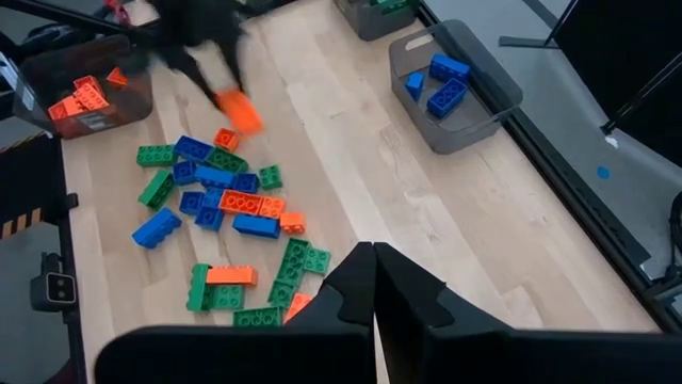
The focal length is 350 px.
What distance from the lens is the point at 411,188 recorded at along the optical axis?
0.54 metres

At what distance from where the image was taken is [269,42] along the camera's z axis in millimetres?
695

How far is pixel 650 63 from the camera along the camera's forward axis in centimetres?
123.1

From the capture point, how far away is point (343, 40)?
680 mm

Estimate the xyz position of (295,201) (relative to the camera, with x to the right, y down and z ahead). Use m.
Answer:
(-0.075, 0.010, 0.549)

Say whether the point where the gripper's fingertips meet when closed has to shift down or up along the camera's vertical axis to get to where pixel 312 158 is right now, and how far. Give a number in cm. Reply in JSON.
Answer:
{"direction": "up", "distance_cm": 7.9}

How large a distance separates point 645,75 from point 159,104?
1.60m

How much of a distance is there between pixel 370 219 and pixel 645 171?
1.45 metres

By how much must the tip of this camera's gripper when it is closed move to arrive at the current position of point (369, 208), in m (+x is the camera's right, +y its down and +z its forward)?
(0.029, 0.003, 0.425)

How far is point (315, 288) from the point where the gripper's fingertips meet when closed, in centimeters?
40.2

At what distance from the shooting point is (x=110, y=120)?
0.61 metres

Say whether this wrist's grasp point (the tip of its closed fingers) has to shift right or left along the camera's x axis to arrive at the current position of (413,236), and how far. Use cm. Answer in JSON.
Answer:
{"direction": "right", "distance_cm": 9.4}

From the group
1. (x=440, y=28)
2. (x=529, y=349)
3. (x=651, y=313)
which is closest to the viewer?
(x=529, y=349)

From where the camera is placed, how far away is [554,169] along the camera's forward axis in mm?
522

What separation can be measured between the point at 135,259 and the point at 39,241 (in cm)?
139.6

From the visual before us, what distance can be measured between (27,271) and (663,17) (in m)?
2.58

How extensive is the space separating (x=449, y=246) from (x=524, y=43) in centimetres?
161.3

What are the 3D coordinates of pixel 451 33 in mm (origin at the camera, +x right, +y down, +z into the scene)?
(183, -273, 584)

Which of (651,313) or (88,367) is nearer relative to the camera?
(651,313)

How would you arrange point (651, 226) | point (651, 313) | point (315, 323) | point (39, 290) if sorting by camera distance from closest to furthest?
1. point (315, 323)
2. point (651, 313)
3. point (39, 290)
4. point (651, 226)

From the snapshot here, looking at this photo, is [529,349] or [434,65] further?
[434,65]

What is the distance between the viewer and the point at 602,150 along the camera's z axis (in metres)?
1.43

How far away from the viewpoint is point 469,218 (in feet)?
1.69

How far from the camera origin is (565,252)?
484 mm

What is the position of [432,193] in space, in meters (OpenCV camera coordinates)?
(0.137, -0.001, 0.536)

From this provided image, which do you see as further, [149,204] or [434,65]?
[434,65]

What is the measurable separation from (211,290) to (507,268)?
1.368 ft
